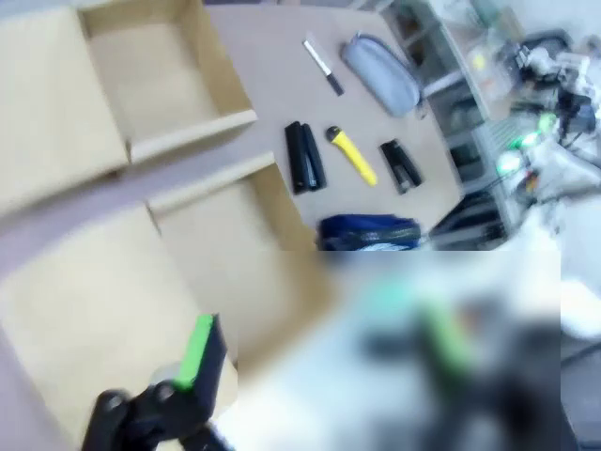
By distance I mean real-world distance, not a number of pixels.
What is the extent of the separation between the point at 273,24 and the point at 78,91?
1.473 ft

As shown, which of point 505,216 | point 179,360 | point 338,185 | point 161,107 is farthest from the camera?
point 505,216

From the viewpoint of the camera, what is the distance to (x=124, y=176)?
0.401 m

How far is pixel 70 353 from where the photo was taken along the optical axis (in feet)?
0.862

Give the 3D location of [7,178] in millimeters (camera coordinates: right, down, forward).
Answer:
(-276, -49, 233)

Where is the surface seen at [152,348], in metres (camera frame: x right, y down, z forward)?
(-0.151, 0.120, 0.313)

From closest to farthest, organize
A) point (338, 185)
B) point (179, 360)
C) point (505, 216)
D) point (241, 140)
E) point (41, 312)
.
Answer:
point (41, 312)
point (179, 360)
point (241, 140)
point (338, 185)
point (505, 216)

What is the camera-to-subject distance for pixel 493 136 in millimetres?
1839

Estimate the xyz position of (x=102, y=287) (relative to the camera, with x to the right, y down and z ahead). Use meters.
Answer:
(-0.194, 0.056, 0.294)

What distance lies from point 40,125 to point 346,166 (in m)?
0.532

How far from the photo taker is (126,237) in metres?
0.315

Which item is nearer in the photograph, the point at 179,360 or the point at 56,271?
the point at 56,271

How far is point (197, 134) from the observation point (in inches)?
15.01

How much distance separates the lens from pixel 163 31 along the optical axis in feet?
1.490

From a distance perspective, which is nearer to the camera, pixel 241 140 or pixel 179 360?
pixel 179 360

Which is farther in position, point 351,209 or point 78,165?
point 351,209

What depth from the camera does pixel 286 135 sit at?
566 mm

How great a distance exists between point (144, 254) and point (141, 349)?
9.8 centimetres

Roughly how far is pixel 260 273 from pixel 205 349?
1.284 ft

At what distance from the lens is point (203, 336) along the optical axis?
0.385 feet

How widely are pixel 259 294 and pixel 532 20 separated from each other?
11.321 feet

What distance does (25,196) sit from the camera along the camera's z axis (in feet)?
0.810

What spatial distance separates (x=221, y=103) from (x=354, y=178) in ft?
1.004
